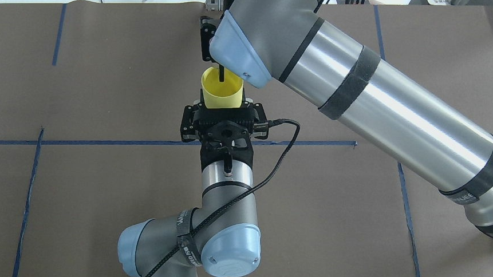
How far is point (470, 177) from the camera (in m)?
0.403
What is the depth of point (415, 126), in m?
0.396
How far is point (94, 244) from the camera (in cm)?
81.6
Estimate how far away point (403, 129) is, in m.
0.399
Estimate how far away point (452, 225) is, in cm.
83.2
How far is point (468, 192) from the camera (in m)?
0.413
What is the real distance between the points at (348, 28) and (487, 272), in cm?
65.3
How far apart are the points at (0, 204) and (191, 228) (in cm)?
54.4
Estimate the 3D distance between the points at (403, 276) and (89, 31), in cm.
92.3
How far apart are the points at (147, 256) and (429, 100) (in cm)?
38.0
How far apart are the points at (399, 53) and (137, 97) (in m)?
0.648
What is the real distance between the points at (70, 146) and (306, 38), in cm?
66.1
